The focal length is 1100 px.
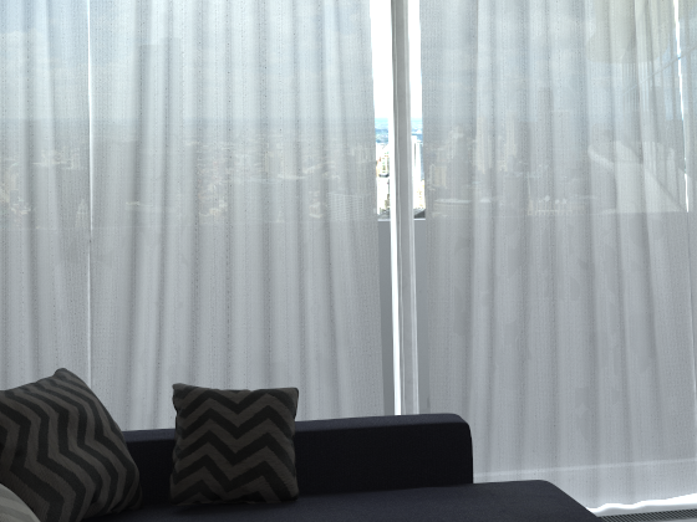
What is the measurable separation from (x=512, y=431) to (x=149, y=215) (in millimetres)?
1657

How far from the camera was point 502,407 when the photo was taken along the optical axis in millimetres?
4484

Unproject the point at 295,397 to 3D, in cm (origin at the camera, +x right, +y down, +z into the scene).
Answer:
(-17, 44, 371)

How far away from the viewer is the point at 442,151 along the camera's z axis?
4.37 meters

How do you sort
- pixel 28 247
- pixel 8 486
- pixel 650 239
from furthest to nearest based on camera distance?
pixel 650 239 > pixel 28 247 > pixel 8 486

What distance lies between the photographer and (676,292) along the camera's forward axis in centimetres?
454

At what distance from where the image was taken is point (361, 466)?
376cm

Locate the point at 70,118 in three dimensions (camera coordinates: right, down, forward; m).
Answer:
(-1.06, -0.54, 4.20)

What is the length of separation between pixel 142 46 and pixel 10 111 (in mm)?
550

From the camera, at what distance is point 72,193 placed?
421 centimetres

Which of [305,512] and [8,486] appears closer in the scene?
[8,486]

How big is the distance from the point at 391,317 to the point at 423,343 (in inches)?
7.8

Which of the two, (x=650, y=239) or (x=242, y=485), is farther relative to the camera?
(x=650, y=239)

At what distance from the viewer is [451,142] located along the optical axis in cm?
440

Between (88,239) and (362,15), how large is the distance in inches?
54.1

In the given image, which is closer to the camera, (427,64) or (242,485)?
(242,485)

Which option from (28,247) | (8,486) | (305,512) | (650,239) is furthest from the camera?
(650,239)

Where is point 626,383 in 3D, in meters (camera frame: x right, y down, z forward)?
(1.12, 0.49, 4.50)

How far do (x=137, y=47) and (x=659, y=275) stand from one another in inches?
90.4

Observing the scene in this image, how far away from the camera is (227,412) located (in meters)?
3.60

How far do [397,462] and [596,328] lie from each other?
1.15 m

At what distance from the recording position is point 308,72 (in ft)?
14.2

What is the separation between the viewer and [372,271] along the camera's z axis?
4390mm
